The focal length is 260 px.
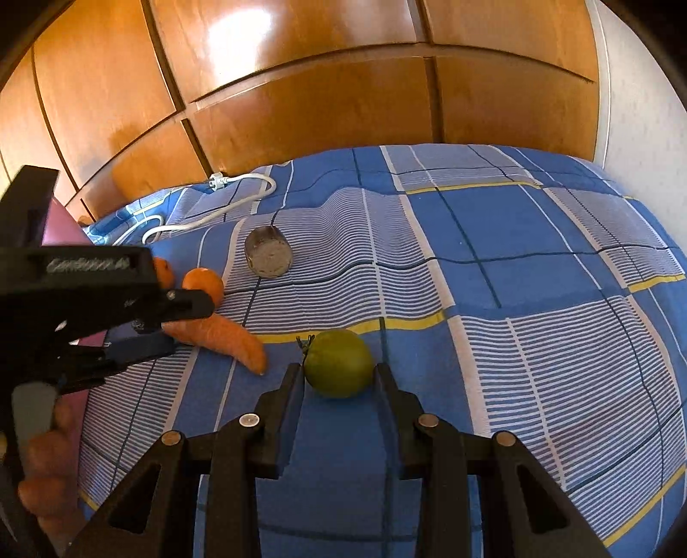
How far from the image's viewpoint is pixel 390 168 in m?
0.28

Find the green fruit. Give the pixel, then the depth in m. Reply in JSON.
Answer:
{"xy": [338, 363], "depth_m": 0.111}

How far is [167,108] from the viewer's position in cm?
28.1

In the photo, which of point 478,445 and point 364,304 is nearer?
point 478,445

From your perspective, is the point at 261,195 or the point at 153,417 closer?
the point at 153,417

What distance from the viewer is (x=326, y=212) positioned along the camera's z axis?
23.0 centimetres

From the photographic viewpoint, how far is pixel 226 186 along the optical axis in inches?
15.08

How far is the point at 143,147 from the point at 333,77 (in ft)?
1.16

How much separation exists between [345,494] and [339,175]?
10.87 inches

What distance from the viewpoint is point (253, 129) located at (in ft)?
1.09

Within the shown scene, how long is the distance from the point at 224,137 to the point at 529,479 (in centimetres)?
48.8

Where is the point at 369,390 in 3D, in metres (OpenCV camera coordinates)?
(0.015, 0.044, 0.121)

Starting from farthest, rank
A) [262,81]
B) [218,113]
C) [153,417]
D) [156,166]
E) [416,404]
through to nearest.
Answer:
[156,166] > [218,113] > [262,81] > [153,417] > [416,404]

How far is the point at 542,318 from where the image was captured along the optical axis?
0.400 feet

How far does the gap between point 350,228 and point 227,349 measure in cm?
12.6

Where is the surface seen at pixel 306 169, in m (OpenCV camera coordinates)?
(-0.041, -0.173, 0.319)

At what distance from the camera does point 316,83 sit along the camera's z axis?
0.928 feet

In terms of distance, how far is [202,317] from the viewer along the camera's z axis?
0.14 meters
